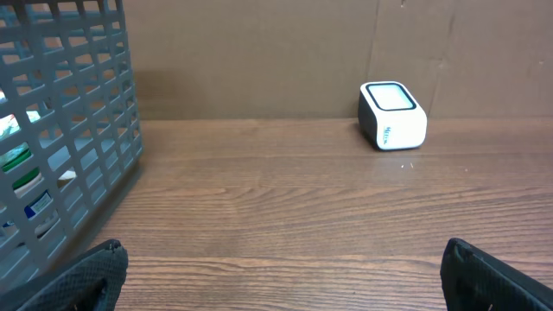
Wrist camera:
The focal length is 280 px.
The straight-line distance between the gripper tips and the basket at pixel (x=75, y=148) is 11 in.
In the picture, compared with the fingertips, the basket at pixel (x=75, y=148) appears higher.
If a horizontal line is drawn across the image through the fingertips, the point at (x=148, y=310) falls below it.
